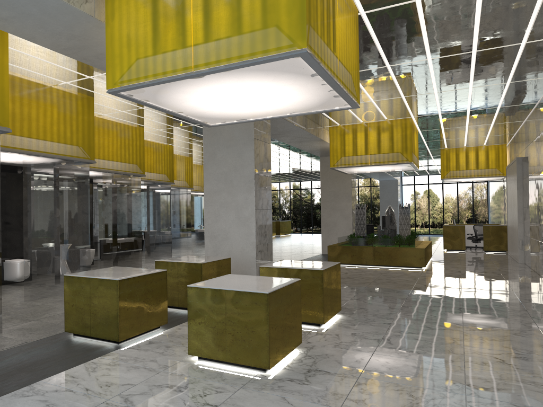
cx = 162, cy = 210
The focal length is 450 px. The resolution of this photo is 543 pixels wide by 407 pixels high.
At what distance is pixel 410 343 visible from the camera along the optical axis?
767cm

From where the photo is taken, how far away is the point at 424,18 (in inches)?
337

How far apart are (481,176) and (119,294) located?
84.3 ft

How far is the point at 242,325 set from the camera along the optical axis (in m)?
6.39

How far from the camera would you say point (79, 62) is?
426 inches

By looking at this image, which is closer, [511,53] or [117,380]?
[117,380]

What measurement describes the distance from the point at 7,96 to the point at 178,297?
565cm

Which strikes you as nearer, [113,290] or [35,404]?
[35,404]

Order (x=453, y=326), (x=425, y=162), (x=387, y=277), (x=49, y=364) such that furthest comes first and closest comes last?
(x=425, y=162), (x=387, y=277), (x=453, y=326), (x=49, y=364)

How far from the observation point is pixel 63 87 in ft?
42.2

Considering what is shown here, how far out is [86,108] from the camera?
13.7 metres

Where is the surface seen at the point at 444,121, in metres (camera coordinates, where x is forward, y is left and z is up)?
(18.19, -11.39, 3.59)

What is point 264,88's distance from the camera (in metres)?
6.94

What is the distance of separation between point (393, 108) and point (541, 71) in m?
4.45

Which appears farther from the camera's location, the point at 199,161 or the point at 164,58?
the point at 199,161

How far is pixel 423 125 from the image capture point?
754 inches

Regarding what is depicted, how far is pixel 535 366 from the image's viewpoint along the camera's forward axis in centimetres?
648

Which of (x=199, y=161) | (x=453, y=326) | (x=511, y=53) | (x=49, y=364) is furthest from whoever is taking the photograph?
(x=199, y=161)

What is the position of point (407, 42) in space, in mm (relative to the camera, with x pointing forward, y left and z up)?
(9743, -5309, 3624)

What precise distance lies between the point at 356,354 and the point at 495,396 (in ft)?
6.31

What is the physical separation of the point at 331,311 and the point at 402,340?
1.52 metres

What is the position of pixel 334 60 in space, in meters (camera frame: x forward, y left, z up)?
(6.51, -2.49, 2.16)

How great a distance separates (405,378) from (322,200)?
20.0 metres
